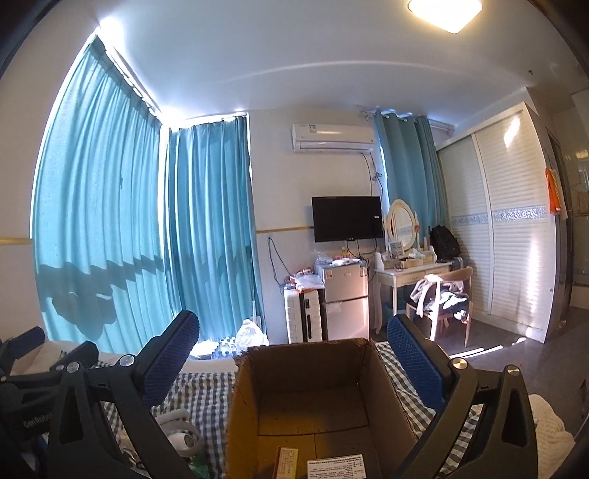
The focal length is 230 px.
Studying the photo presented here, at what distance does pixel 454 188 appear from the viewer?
7.091 feet

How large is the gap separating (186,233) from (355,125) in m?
2.194

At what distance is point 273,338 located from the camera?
2.196m

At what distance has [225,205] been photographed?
2190mm

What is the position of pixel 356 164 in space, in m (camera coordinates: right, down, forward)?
(0.668, -0.893, 2.270)

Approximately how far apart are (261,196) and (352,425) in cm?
208.2

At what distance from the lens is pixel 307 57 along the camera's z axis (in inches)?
53.67

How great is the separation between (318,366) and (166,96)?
239.0cm

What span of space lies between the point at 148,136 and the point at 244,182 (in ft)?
3.654

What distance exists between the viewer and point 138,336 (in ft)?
4.137

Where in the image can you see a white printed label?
(337, 466)

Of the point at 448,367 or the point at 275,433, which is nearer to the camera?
the point at 448,367

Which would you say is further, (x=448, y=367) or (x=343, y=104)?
(x=343, y=104)

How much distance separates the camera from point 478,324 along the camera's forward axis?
1761 mm

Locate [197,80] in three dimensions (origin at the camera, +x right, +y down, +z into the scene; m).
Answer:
(-0.850, -1.459, 1.459)

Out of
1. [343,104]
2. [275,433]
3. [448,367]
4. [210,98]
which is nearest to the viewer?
[448,367]

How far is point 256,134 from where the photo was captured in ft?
7.128

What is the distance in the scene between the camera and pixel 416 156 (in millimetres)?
2277

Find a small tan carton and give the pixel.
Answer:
(287,462)
